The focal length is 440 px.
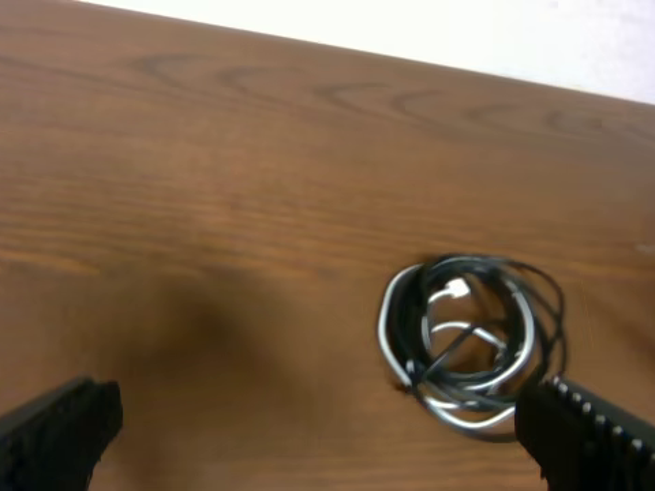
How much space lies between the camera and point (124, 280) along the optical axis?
31.5 centimetres

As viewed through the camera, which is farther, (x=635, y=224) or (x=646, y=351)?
(x=635, y=224)

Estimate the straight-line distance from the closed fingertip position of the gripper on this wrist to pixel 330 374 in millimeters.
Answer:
231

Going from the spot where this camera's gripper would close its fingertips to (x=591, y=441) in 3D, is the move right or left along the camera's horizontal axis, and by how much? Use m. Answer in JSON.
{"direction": "right", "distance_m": 0.045}

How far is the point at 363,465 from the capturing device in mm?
289

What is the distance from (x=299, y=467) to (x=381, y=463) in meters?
0.06

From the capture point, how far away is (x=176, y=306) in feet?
1.03

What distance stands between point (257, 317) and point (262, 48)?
35.4 centimetres

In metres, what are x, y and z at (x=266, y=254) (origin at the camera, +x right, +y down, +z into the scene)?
(-0.050, 0.007, 0.362)

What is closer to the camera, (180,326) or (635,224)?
(180,326)

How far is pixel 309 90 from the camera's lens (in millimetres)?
507

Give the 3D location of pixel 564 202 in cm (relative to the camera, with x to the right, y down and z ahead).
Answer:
(27.7, -5.0, 52.0)

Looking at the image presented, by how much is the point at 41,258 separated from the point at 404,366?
0.891 feet

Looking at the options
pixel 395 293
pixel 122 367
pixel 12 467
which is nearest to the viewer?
pixel 12 467

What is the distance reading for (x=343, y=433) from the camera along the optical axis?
297mm

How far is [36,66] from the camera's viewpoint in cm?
41.1

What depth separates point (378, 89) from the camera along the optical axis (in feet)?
1.80

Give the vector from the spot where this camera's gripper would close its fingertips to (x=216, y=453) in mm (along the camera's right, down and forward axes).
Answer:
(-66, 93, 174)

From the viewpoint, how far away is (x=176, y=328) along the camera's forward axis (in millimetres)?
306

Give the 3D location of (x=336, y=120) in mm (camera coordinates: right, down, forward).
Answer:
(10, -138, 490)

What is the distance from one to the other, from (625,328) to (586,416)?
0.43 m

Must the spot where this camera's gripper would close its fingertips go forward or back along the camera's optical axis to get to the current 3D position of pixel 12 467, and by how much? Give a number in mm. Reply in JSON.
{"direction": "back", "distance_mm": 33}

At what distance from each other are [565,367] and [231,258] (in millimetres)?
298

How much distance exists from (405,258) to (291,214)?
11.0 centimetres

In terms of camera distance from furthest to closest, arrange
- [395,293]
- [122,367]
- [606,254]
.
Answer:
[606,254]
[395,293]
[122,367]

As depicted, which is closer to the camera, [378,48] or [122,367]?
[122,367]

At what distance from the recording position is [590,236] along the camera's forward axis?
0.50 metres
